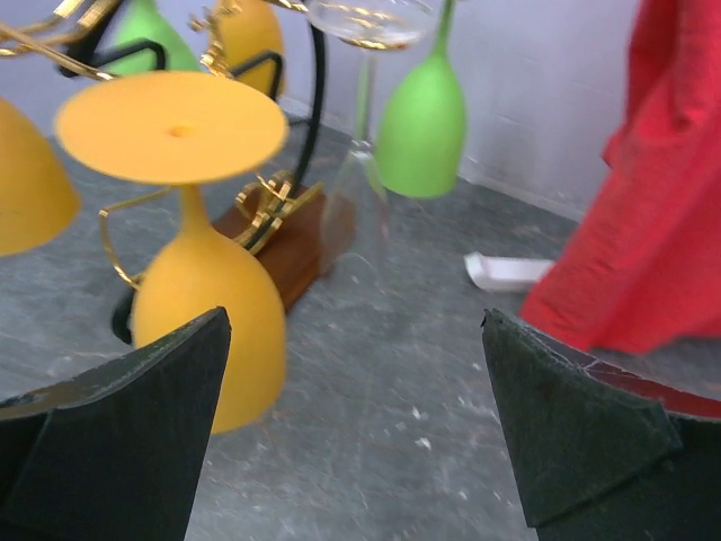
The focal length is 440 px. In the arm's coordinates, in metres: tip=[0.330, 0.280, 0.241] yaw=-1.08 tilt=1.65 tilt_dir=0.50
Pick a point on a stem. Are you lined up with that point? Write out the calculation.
Stem: at (362, 134)
Going straight down, the gripper lands at: (332, 513)
Offset right in the picture: about 0.005 m
Offset up in the picture: about 0.169 m
Picture right, in the arm's axes = (cos(yaw), sin(yaw)) = (cos(-1.08), sin(-1.08)) = (0.471, -0.882)
Picture up, in the arm's axes = (-sin(yaw), cos(yaw)) = (0.882, 0.471)
Move = offset right * picture right + offset up * picture up = 0.005 * (0.471, -0.882) + 0.169 * (0.882, 0.471) = (0.151, 0.075) m
New position = tip + move = (0.330, 0.280) + (0.151, 0.075) = (0.481, 0.355) m
Length of the move = sqrt(0.151^2 + 0.075^2) = 0.169 m
Lined up (within 0.02 m)? 0.169 >= 0.02, so no
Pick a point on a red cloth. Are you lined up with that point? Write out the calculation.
Red cloth: at (610, 281)
Going straight down, the gripper lands at: (332, 513)
Offset right in the picture: about 0.191 m
Offset up in the picture: about 0.122 m
Picture right, in the arm's axes = (cos(yaw), sin(yaw)) = (cos(-1.08), sin(-1.08)) = (0.471, -0.882)
Picture up, in the arm's axes = (-sin(yaw), cos(yaw)) = (0.882, 0.471)
Move = offset right * picture right + offset up * picture up = 0.191 * (0.471, -0.882) + 0.122 * (0.882, 0.471) = (0.198, -0.111) m
New position = tip + move = (0.330, 0.280) + (0.198, -0.111) = (0.528, 0.169) m
Length of the move = sqrt(0.198^2 + (-0.111)^2) = 0.227 m
Lined up (within 0.02 m)? 0.227 >= 0.02, so no
